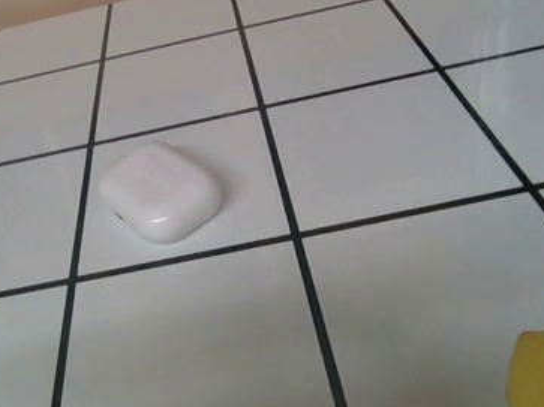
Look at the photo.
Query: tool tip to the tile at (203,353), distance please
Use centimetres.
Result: 13 cm
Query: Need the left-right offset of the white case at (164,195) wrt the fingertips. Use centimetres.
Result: Left: 2 cm
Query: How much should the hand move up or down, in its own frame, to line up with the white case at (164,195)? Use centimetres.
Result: Down: 7 cm
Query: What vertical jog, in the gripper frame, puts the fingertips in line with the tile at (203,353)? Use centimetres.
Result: Down: 9 cm
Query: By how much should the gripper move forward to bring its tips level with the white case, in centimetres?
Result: 16 cm
